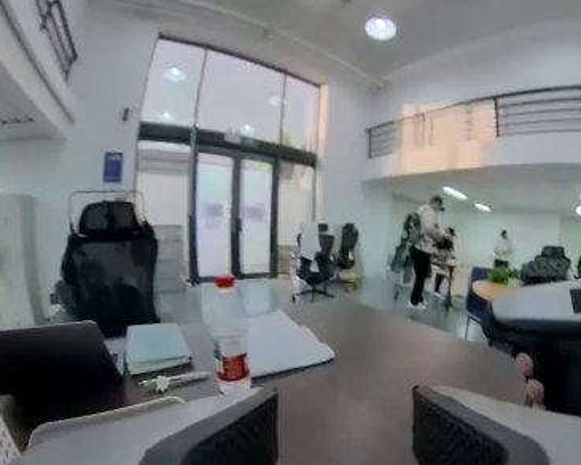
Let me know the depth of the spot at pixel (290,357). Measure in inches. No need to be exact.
Around 21 in.
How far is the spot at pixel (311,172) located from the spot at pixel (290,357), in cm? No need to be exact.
Looks like 497 cm.
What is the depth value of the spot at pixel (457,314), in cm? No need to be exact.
Estimated at 291 cm.
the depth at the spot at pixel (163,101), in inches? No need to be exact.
About 146 in.
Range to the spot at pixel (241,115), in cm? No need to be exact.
The spot at pixel (241,115) sits about 440 cm away.
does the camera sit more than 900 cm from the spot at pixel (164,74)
no
